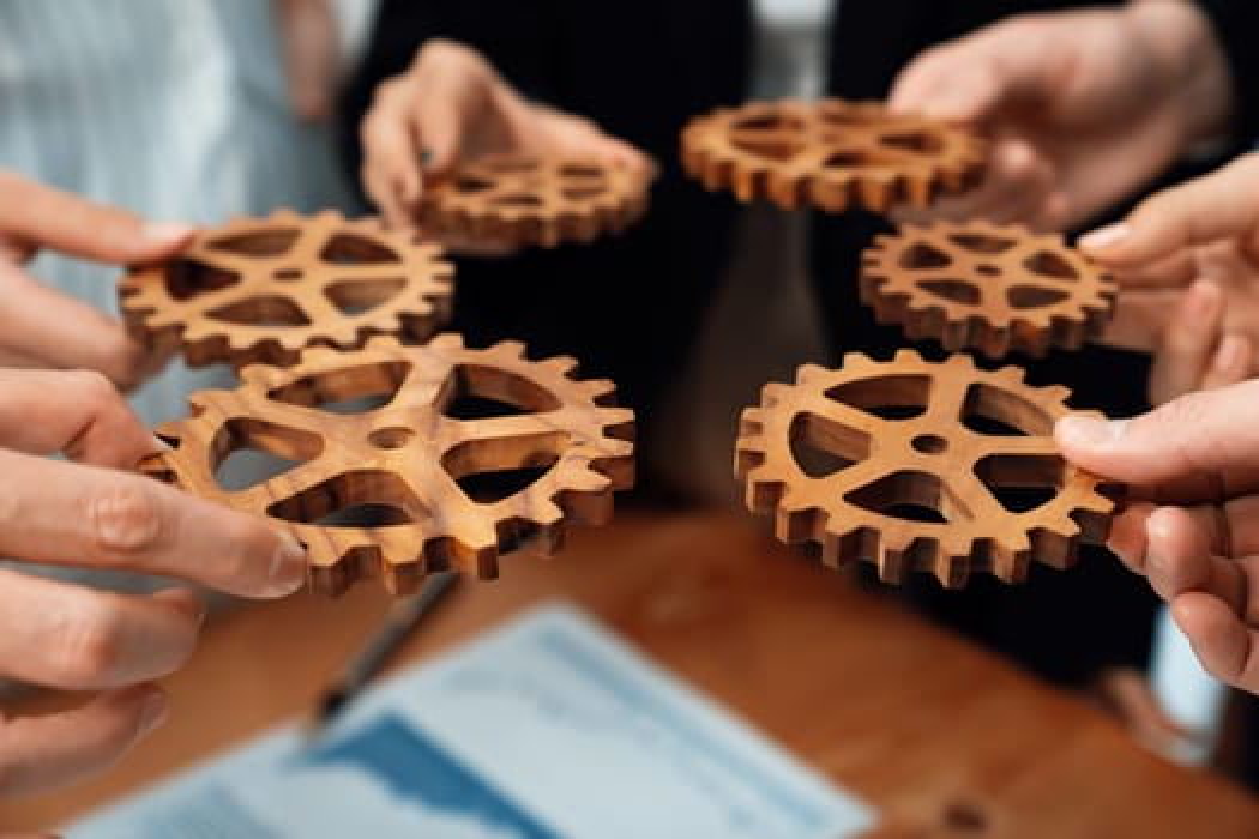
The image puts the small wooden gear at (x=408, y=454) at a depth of 42cm.
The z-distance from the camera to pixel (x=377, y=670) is 61cm.
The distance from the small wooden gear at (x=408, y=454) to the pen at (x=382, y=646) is 21cm.
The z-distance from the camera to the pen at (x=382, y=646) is 61cm.
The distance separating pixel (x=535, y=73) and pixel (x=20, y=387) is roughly 24cm.
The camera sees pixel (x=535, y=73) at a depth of 60cm.
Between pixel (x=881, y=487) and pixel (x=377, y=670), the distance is 24cm.
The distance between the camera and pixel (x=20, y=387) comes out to 41cm.
